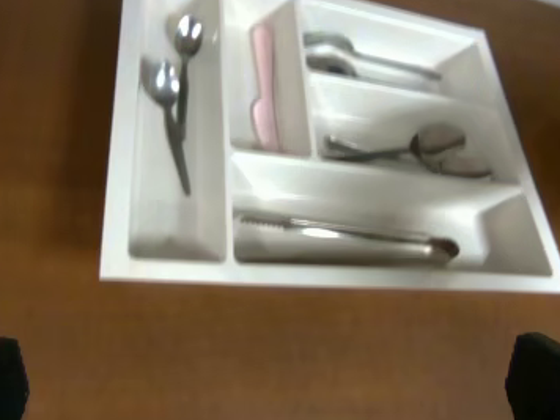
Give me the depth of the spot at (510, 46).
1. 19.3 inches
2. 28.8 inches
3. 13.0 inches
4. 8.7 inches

2

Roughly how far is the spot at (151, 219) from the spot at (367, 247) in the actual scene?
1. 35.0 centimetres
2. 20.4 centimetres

2

